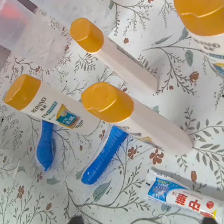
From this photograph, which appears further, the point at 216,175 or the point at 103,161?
the point at 103,161

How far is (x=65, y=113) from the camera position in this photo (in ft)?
1.057

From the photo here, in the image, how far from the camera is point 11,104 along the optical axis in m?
0.295

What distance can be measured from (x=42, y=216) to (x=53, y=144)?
98 millimetres

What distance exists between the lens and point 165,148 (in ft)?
0.770

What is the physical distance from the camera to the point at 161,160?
27.2 cm

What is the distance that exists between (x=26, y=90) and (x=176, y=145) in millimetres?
171

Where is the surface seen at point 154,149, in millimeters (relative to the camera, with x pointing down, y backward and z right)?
(39, -282, 50)

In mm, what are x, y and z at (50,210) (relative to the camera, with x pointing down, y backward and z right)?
(124, -369, -81)

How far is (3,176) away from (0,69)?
37.6 cm

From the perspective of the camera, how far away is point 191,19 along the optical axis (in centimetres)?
15.3

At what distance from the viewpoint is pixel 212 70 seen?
0.263m

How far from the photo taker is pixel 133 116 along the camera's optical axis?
18.4 centimetres

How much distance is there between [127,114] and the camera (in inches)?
7.14

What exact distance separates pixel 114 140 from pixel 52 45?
25.5 centimetres

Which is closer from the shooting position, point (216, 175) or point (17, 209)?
point (216, 175)

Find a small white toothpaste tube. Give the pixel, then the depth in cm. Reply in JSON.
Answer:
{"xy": [198, 205], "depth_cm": 20.9}

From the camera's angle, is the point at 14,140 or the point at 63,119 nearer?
the point at 63,119
